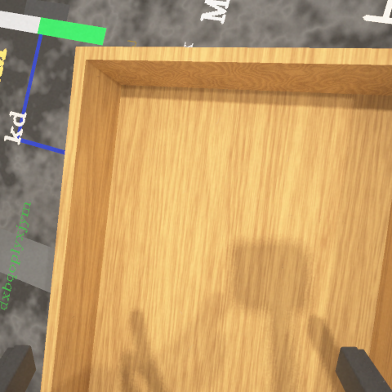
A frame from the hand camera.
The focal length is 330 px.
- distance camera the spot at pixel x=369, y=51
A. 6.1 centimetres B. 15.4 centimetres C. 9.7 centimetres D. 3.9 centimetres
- B. 15.4 centimetres
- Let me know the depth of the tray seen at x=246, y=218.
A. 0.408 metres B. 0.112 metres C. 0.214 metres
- C. 0.214 metres
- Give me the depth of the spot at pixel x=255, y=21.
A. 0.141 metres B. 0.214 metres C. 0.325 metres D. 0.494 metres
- B. 0.214 metres
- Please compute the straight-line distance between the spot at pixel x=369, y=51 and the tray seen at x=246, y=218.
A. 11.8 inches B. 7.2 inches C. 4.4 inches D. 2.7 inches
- C. 4.4 inches
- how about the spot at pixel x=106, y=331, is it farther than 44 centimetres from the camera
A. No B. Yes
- A. No
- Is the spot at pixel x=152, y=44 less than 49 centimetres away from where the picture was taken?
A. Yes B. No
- A. Yes
